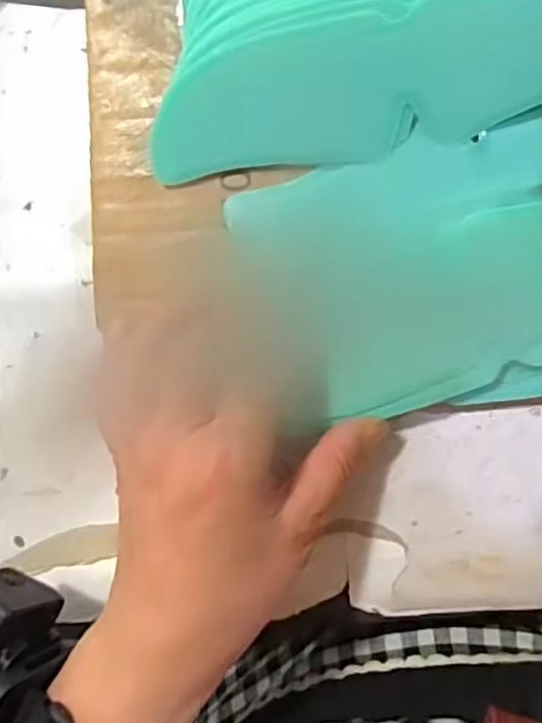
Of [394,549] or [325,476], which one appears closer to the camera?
[325,476]

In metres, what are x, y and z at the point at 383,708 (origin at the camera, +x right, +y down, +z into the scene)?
(0.053, 0.157, 0.322)

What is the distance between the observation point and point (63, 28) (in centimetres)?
32.9

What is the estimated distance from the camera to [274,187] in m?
0.308

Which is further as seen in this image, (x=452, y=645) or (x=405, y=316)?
(x=452, y=645)

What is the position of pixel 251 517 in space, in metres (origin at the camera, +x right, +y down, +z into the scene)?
(-0.006, 0.057, 0.257)

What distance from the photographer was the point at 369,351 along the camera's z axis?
11.98 inches

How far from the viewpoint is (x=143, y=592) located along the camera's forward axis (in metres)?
0.266

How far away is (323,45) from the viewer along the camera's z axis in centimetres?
27.8

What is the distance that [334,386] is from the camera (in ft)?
0.990

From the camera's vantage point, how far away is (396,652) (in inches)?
13.42

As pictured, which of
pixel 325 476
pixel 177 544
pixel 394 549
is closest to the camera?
pixel 177 544

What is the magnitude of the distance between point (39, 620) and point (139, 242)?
0.167 metres

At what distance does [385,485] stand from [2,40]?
29.0cm

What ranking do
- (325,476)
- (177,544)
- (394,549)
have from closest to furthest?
(177,544) → (325,476) → (394,549)

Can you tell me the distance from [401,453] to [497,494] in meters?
0.048

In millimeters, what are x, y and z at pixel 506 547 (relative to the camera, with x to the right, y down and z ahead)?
(109, 84, 310)

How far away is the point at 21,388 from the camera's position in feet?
1.107

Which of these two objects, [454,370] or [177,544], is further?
[454,370]

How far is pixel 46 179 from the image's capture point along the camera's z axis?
1.089ft

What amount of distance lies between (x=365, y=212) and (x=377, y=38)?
0.252 ft

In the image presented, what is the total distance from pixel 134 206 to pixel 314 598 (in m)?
0.203

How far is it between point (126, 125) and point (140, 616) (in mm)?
215
